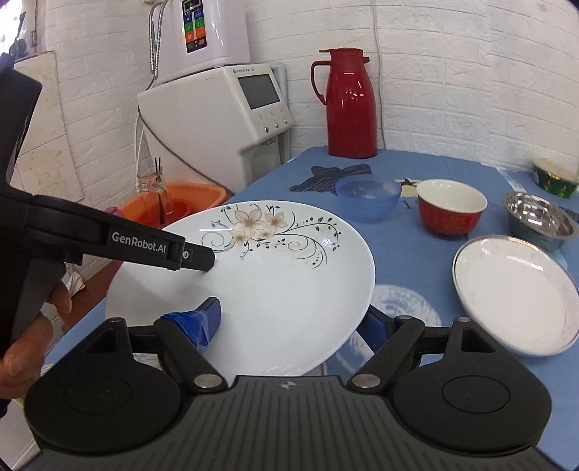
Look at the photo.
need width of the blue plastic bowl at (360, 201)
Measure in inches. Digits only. 3.4
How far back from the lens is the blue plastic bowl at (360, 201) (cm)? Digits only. 35.5
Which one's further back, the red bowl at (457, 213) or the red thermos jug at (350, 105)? red thermos jug
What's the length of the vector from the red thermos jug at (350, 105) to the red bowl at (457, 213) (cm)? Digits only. 44.1
